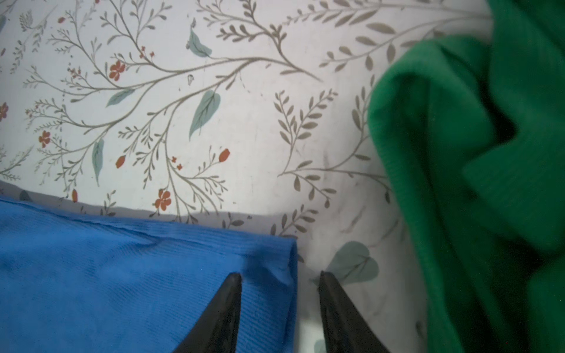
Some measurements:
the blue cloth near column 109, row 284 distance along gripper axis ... 2.5 cm
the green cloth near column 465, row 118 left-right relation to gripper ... right
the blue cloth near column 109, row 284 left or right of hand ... left
